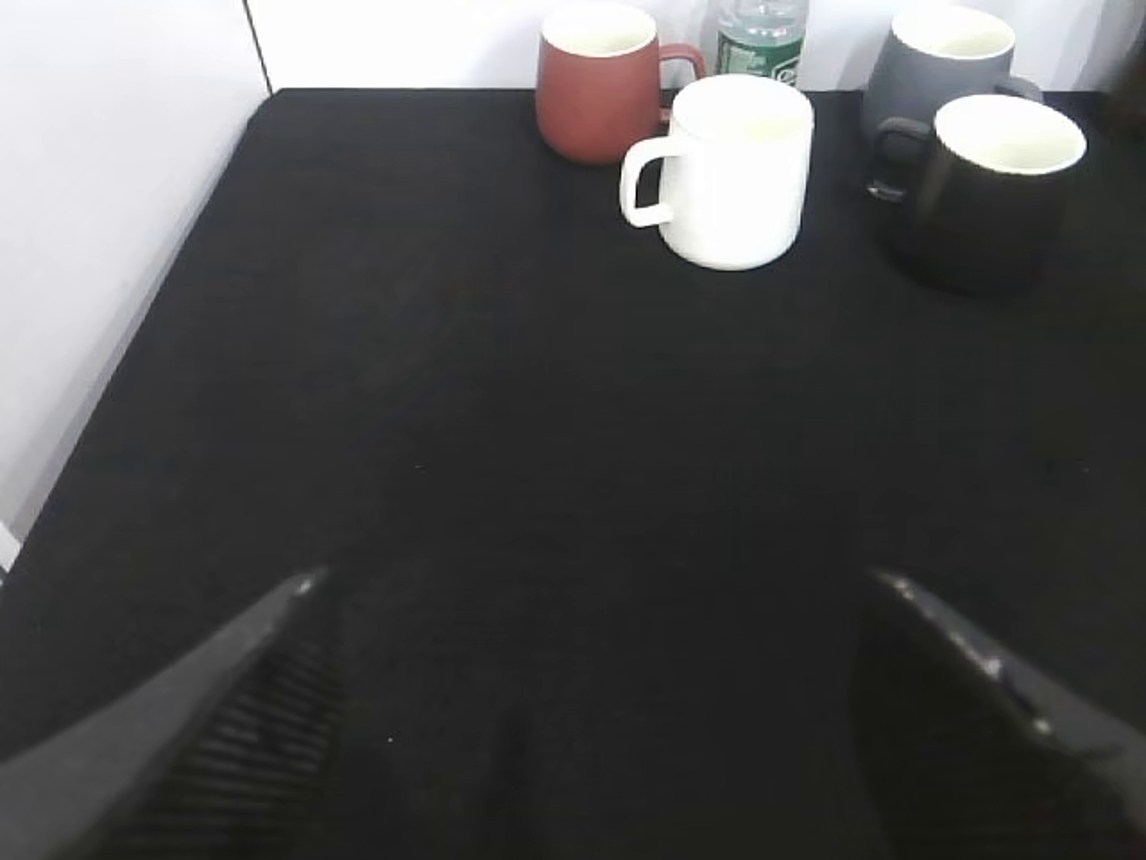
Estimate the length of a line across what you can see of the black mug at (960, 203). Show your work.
Real size ≈ 11.8 cm
Edge pixels: (933, 285), (998, 95)
Size in pixels = √((998 - 933)² + (285 - 95)²) = 201 px
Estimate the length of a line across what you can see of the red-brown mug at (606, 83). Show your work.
Real size ≈ 10.1 cm
Edge pixels: (542, 32), (658, 125)
Size in pixels = √((658 - 542)² + (125 - 32)²) = 149 px
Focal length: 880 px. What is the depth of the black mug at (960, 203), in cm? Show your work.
Distance from the camera = focal length · real size / size in pixels = 880 · 11.8 / 201 = 51.7 cm
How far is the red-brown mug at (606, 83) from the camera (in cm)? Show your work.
Distance from the camera = focal length · real size / size in pixels = 880 · 10.1 / 149 = 59.7 cm
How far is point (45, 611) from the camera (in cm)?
38.2
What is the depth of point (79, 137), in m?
0.502
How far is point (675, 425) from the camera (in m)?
0.453
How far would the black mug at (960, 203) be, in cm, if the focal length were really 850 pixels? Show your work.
Distance from the camera = focal length · real size / size in pixels = 850 · 11.8 / 201 = 49.9 cm
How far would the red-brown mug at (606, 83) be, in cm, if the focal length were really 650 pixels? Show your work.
Distance from the camera = focal length · real size / size in pixels = 650 · 10.1 / 149 = 44.1 cm
